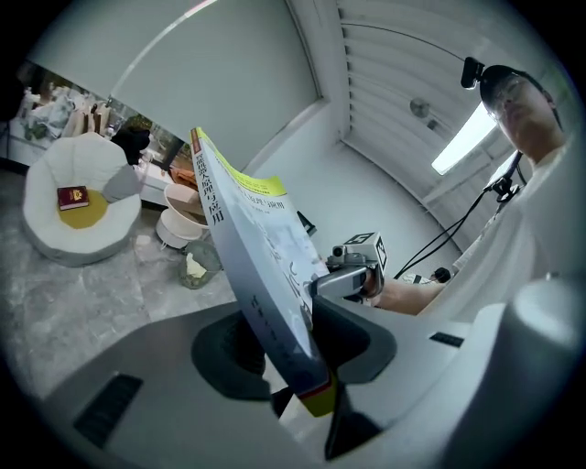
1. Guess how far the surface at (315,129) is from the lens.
1859mm
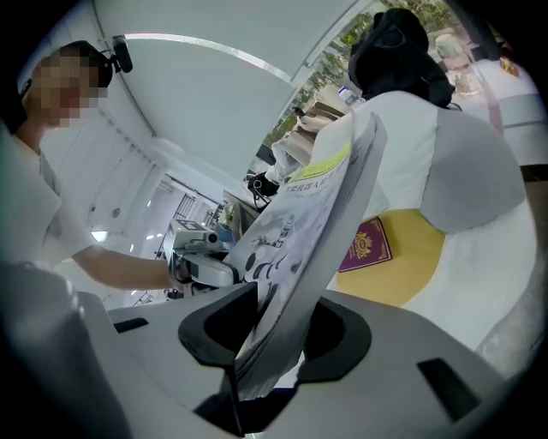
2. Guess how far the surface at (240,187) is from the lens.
2071mm
